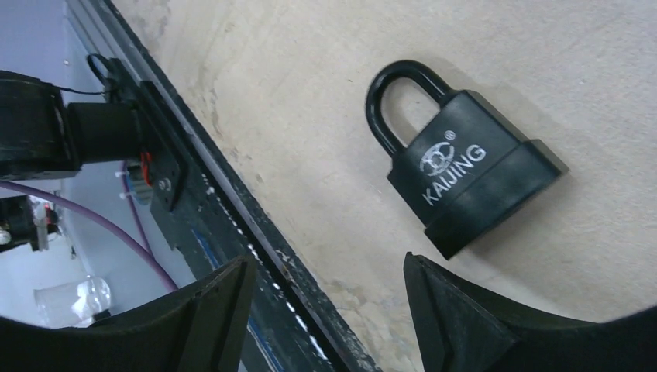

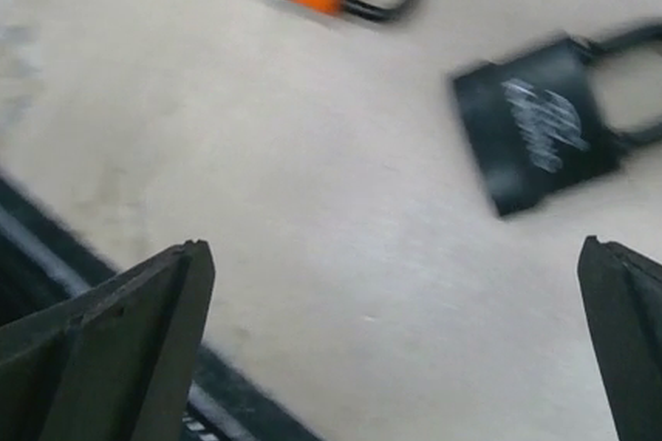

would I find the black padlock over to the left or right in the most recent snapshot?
Right
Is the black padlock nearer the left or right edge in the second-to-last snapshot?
Right
